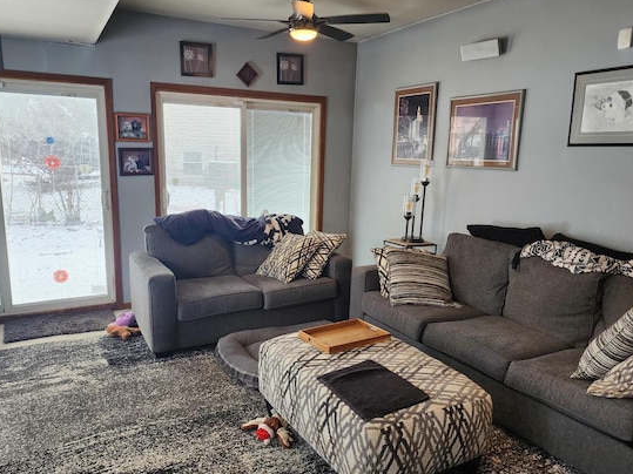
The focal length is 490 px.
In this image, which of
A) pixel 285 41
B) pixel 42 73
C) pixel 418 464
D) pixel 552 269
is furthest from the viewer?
pixel 285 41

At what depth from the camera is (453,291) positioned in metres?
3.63

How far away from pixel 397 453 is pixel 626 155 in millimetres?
2367

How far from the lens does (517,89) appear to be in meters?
3.71

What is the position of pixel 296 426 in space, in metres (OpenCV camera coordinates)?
(-0.10, 0.90, 2.31)

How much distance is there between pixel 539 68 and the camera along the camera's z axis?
3.55 meters

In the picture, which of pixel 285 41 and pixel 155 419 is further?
pixel 285 41

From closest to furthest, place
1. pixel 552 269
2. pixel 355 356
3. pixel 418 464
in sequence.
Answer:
pixel 418 464
pixel 355 356
pixel 552 269

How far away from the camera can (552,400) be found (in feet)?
7.59

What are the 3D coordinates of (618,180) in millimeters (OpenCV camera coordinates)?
(1871, -352, 3100)

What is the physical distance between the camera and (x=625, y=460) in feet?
6.76

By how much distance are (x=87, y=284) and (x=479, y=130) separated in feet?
12.2

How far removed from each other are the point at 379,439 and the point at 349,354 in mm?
664

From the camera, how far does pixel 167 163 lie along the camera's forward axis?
464 centimetres

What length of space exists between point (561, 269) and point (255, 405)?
201 cm

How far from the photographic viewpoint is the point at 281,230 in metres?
4.38

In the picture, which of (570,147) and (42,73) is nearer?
(570,147)

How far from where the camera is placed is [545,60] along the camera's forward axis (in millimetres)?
3508

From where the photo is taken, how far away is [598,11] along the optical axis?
125 inches

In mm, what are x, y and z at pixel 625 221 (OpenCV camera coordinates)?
(1899, -96, 3069)

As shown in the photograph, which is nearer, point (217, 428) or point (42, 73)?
point (217, 428)

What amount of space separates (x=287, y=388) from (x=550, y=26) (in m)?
3.01

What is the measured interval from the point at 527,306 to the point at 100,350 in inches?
117
